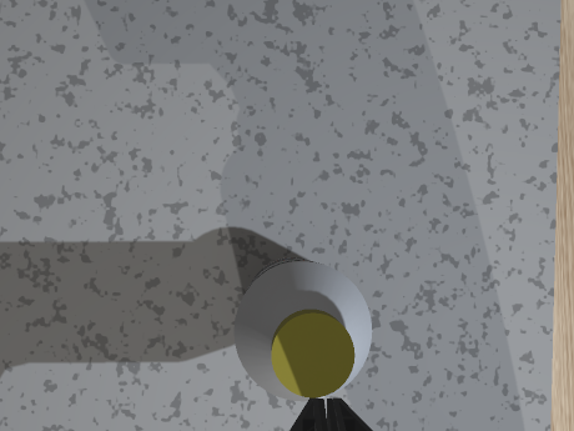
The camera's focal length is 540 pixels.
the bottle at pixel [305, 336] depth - 0.191 metres
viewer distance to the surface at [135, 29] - 0.385 metres
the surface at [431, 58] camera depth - 0.391 metres
